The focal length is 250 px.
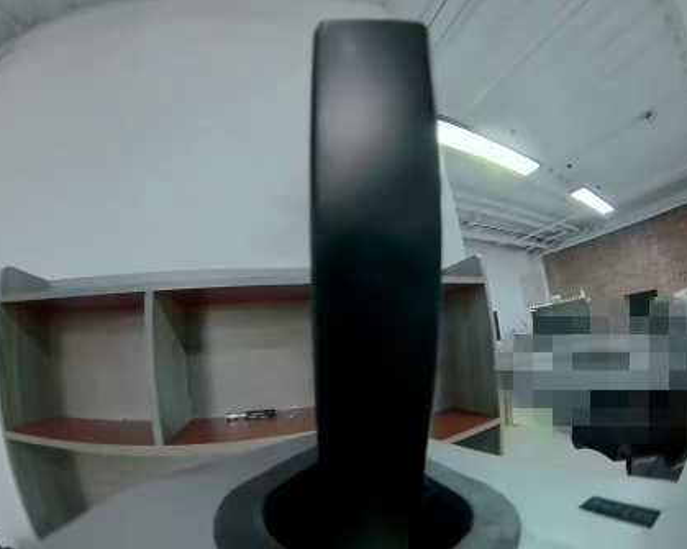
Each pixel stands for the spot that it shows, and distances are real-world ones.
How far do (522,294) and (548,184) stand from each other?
8.593ft

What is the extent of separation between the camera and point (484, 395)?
1.373 ft

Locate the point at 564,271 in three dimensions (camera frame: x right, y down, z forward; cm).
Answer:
(487.8, -23.3, 437.3)

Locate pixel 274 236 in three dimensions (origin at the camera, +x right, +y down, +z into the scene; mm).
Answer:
(-139, -78, 498)

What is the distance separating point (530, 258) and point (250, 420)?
250.48 inches

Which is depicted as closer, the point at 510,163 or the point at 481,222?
the point at 510,163

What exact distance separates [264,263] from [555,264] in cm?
645.2

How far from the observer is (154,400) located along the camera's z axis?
0.249 m

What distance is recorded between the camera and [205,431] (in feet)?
0.966

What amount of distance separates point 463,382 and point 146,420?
64.0 centimetres

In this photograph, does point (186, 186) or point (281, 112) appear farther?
point (281, 112)

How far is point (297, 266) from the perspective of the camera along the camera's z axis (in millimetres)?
494

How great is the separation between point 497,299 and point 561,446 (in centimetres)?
318.0

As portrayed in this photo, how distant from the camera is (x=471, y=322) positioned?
47.2cm

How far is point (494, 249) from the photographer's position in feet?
14.884

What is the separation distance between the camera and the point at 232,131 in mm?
541

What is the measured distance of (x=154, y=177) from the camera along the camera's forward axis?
45.9 cm

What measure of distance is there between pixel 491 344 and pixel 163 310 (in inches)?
22.34

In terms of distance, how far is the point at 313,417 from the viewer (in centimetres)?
35.6

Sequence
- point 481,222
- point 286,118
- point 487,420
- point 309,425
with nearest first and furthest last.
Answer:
point 309,425
point 487,420
point 286,118
point 481,222

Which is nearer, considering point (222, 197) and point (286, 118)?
point (222, 197)

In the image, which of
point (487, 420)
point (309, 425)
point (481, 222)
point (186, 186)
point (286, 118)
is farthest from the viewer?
point (481, 222)

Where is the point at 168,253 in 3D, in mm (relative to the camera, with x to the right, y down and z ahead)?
(-337, -49, 427)
